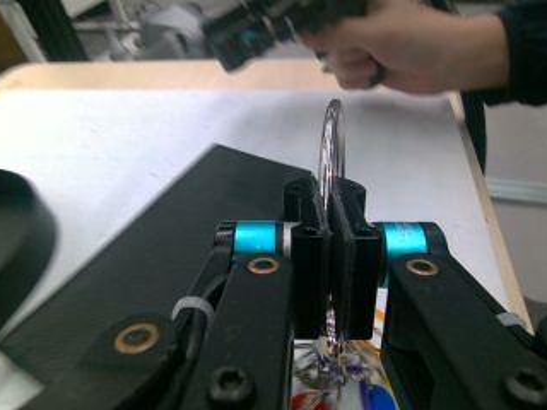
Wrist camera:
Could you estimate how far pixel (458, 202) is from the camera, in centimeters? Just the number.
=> 24.8
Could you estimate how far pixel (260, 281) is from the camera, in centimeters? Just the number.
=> 7.1
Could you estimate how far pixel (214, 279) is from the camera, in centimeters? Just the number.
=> 8.0
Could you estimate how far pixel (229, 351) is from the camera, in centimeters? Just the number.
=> 5.4
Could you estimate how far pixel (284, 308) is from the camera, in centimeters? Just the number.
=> 6.3
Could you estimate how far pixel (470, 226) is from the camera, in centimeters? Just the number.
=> 23.2
